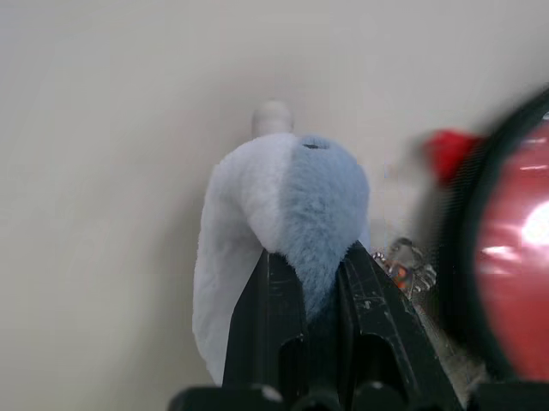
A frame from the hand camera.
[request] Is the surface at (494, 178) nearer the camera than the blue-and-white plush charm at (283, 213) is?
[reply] no
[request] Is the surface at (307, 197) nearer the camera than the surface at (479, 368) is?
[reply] yes
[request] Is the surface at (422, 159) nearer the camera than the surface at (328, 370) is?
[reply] no
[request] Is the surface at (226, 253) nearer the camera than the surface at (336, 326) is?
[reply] no
